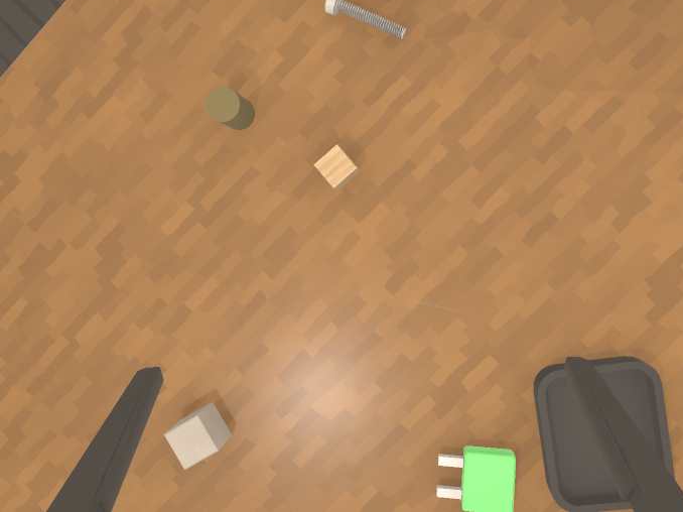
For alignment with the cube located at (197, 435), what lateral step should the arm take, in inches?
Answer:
4.3in left or so.
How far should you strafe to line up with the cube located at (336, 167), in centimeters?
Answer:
Best guess: 1.4cm left.
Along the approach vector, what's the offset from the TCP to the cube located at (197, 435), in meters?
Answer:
Roughly 0.143m.
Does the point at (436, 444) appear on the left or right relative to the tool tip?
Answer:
It's right for the point at (436, 444).
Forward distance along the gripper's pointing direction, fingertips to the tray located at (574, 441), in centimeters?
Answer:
Approximately 13.6cm.
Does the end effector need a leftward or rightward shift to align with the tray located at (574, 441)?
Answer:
From what I can see, right.
